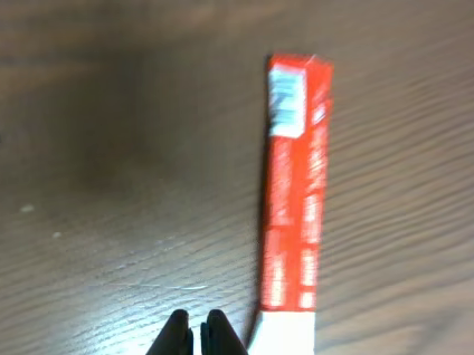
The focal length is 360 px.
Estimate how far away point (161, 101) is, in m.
0.171
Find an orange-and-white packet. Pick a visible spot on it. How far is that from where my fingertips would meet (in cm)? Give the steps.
Where the fingertips would meet: at (190, 329), depth ≈ 9.5 cm
Orange-and-white packet: at (282, 345), depth ≈ 17.9 cm
Ahead = object depth - fingertip depth = 17.9 - 9.5 = 8.4 cm
Right of the fingertips ≈ 4.5 cm
Down from the fingertips ≈ 3.7 cm
Straight-line distance = √(ahead² + right² + down²) = √(8.4² + 4.5² + 3.7²) = 10.2 cm
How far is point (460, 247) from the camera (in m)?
0.191
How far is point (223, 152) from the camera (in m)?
0.175
